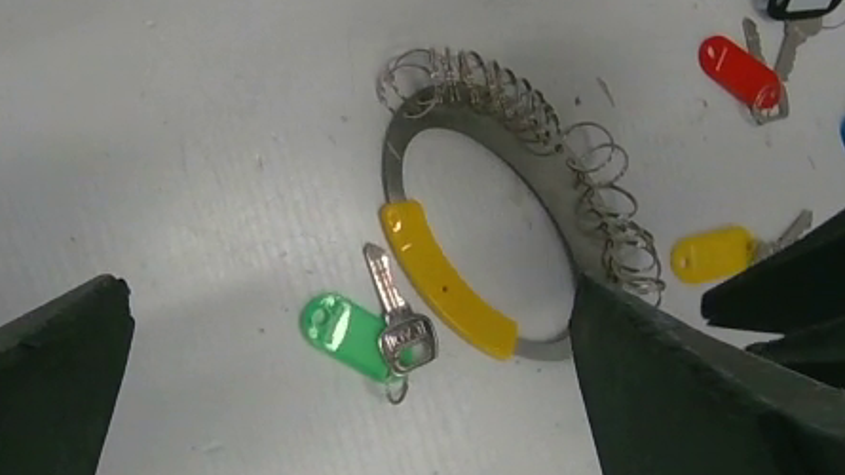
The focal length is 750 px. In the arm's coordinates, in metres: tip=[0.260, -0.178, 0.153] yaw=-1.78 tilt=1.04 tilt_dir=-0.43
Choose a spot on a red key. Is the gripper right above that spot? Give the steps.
Red key: at (741, 73)
Where the gripper would land: (230, 288)
Gap right in the picture ≈ 0.245 m
Gap up in the picture ≈ 0.104 m
Picture right, in the arm's axes = (cos(yaw), sin(yaw)) = (cos(-1.78), sin(-1.78)) = (-0.208, -0.978)
Picture up, in the arm's axes = (-sin(yaw), cos(yaw)) = (0.978, -0.208)
Move = gap right · picture right + gap up · picture up = 0.245 · (-0.208, -0.978) + 0.104 · (0.978, -0.208) = (0.051, -0.261) m
New position = tip + move = (0.260, -0.178) + (0.051, -0.261) = (0.311, -0.439) m
Distance to move = √(0.051² + (-0.261)²) = 0.266 m
Lined up (within 0.02 m)? 0.266 ≥ 0.02, so no
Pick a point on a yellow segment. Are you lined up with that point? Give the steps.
Yellow segment: at (468, 314)
Where the gripper would land: (230, 288)
Gap right in the picture ≈ 0.096 m
Gap up in the picture ≈ -0.010 m
Picture right, in the arm's axes = (cos(yaw), sin(yaw)) = (cos(-1.78), sin(-1.78)) = (-0.208, -0.978)
Picture up, in the arm's axes = (-sin(yaw), cos(yaw)) = (0.978, -0.208)
Move = gap right · picture right + gap up · picture up = 0.096 · (-0.208, -0.978) + (-0.010) · (0.978, -0.208) = (-0.030, -0.092) m
New position = tip + move = (0.260, -0.178) + (-0.030, -0.092) = (0.230, -0.270) m
Distance to move = √((-0.030)² + (-0.092)²) = 0.097 m
Lined up (within 0.02 m)? 0.097 ≥ 0.02, so no
